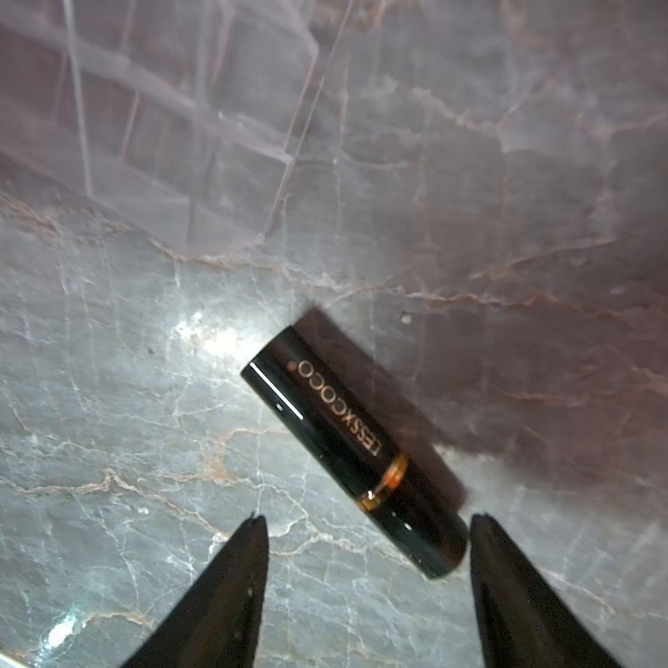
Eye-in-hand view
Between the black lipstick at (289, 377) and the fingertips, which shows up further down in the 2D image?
the fingertips

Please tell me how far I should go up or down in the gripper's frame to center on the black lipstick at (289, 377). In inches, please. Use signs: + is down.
-1.2

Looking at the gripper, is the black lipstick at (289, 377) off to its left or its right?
left

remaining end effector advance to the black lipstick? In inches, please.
0.9

